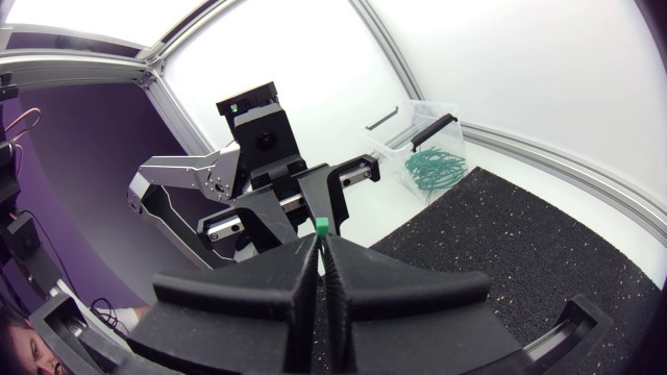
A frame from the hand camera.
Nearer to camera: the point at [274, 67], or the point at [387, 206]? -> Should be the point at [387, 206].
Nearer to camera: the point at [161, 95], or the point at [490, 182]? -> Should be the point at [490, 182].
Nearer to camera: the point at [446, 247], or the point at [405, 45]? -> Should be the point at [446, 247].
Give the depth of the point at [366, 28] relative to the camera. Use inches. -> Roughly 27.6 inches from the viewpoint.
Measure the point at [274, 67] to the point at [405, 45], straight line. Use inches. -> 17.2 inches
